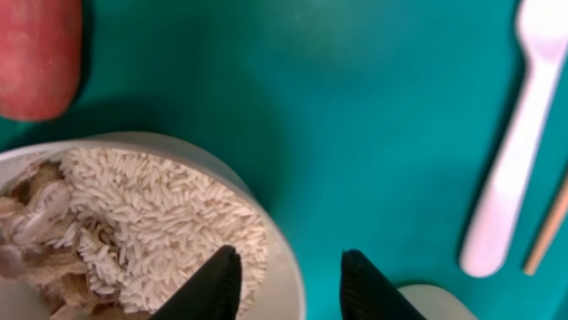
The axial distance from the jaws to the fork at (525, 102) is 7 centimeters.
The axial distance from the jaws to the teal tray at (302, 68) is 7 centimeters.
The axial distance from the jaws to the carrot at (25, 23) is 3 centimeters.
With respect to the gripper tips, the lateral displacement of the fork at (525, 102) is 10 centimeters right.
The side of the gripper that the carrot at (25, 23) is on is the left.
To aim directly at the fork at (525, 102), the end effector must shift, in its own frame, up.
